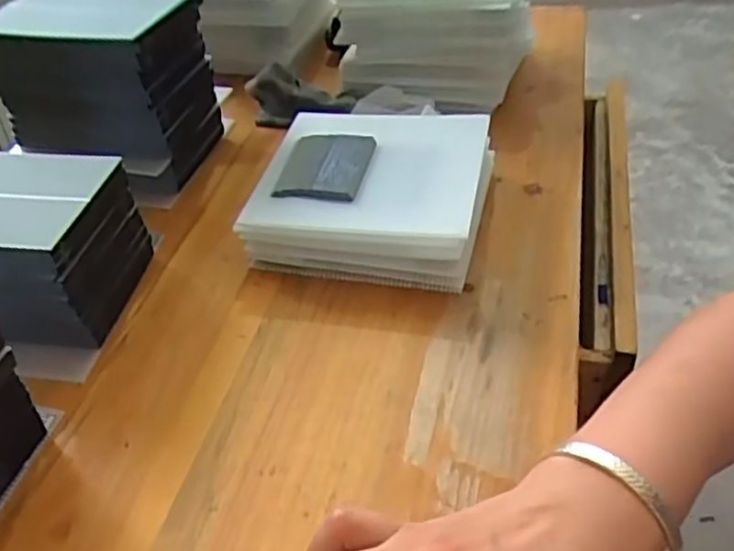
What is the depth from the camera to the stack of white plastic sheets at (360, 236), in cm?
53.4
